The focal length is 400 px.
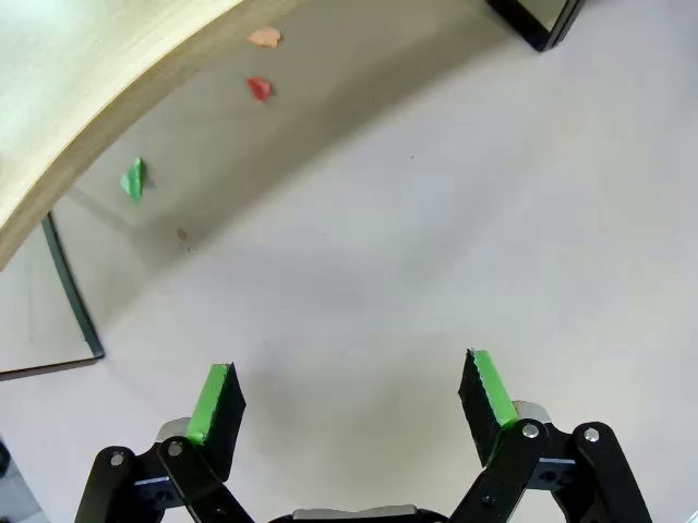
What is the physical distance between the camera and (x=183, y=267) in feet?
0.822

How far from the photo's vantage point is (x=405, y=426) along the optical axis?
0.228 metres

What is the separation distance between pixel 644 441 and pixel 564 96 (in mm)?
251

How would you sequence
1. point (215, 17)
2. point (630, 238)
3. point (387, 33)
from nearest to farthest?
point (215, 17) → point (630, 238) → point (387, 33)

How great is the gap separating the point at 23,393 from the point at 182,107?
297mm

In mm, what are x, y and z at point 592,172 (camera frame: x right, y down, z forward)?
(162, -63, 223)

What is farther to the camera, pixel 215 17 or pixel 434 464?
pixel 434 464

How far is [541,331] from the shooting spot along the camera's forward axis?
0.728 ft

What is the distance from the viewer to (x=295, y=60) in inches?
9.88

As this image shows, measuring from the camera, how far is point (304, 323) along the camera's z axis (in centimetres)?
23.9

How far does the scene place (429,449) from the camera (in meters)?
0.225

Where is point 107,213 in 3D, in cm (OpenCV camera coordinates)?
(-18.4, -4.2, 26.2)

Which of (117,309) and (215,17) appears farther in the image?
(117,309)

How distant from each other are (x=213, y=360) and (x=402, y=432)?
130 mm

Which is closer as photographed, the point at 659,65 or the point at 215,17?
the point at 215,17

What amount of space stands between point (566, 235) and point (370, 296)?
0.428 ft

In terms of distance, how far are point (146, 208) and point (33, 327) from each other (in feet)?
0.533

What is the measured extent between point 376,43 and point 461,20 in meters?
0.066

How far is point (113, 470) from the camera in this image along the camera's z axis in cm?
7.9

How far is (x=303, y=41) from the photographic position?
0.251 meters

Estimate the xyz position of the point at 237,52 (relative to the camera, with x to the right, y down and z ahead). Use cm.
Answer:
(-8.3, -16.0, 25.8)

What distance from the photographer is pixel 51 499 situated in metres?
0.256

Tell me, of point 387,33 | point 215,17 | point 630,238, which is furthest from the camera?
point 387,33
